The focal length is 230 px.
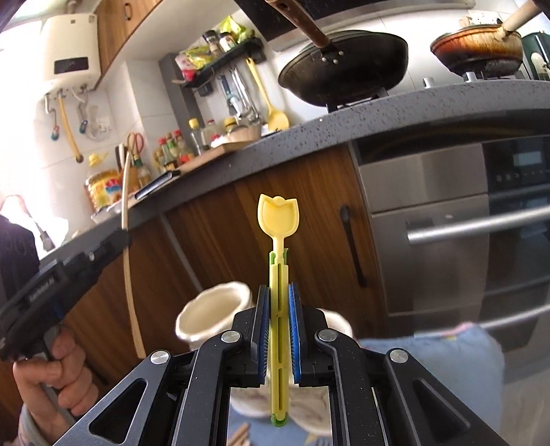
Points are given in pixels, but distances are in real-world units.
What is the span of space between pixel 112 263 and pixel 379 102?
579 mm

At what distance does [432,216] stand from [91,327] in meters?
0.668

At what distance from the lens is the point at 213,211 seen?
0.476 metres

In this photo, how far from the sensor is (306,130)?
30.3cm

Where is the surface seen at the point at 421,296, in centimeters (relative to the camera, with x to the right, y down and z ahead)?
(26.9, 13.2, 34.6)

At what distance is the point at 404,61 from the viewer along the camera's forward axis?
388 millimetres

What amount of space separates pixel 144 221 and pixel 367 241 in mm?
482

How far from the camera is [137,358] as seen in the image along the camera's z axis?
1.315 ft

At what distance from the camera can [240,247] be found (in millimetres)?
483

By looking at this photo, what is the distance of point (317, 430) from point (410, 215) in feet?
1.021

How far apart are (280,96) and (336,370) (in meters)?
0.989

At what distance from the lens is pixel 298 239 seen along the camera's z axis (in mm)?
414

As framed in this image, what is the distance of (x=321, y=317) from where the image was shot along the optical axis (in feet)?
0.300

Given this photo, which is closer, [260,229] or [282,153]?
[282,153]

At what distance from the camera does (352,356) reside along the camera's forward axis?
64 mm

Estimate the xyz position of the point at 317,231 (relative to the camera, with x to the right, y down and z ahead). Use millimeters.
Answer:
(73, 14, 391)

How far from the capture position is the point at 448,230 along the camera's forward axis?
250 mm

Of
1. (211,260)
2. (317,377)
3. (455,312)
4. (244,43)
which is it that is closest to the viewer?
(317,377)

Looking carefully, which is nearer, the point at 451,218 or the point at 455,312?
the point at 451,218

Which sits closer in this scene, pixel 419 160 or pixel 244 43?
pixel 419 160

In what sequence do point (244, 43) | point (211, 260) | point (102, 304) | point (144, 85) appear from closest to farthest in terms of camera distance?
point (102, 304)
point (211, 260)
point (244, 43)
point (144, 85)

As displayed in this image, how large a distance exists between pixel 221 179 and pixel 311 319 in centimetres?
34.8

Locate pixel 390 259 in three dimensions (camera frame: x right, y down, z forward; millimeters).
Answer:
(194, 59, 349)
